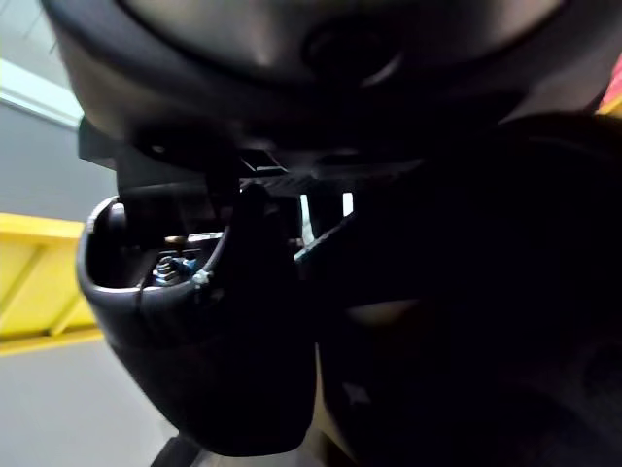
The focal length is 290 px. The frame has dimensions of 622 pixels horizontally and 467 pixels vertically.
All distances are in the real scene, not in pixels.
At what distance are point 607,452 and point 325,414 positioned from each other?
0.061 meters

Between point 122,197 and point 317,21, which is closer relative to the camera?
point 317,21

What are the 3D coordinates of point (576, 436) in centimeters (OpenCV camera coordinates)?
(5.4, 4.1, 5.9)

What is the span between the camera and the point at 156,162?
64mm

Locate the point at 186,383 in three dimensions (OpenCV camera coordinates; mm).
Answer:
(-29, 32, 65)

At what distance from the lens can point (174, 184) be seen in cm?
6.5

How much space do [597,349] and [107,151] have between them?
4.61 inches

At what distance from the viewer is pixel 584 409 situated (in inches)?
2.32

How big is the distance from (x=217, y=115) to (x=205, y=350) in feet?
0.153

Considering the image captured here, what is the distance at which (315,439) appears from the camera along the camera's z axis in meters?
0.082

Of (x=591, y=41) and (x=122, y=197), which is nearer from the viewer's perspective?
(x=591, y=41)

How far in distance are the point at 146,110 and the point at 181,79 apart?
0.034 ft

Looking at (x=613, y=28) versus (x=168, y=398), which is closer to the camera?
(x=613, y=28)

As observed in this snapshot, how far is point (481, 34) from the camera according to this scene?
43mm

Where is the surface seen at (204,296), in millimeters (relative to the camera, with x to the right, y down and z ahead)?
(-22, 11, 58)

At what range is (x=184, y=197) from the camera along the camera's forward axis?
6.6cm

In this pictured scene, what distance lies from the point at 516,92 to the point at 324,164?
3.8cm

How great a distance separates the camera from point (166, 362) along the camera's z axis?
0.062 meters

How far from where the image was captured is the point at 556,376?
0.064 metres

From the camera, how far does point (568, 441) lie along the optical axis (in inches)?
2.37
